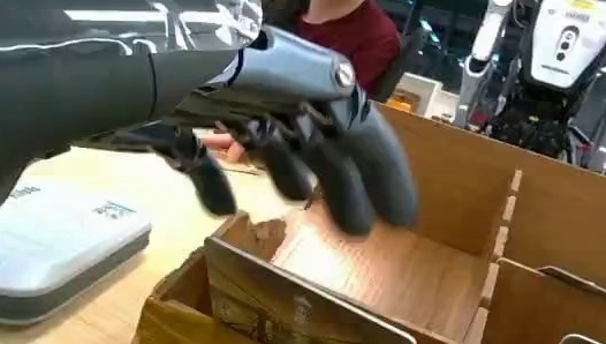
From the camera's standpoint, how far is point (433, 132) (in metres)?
0.270

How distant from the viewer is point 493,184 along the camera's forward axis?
0.864 ft

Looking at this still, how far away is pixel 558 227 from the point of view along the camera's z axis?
0.828 feet

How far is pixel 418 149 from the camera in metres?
0.275

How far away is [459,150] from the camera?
0.876ft

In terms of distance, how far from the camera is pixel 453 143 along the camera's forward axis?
26.8 cm

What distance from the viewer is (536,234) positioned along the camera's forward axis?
0.257 meters

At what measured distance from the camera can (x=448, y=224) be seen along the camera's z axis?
27.7 cm

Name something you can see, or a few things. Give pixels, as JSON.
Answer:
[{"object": "card", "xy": [304, 323]}]
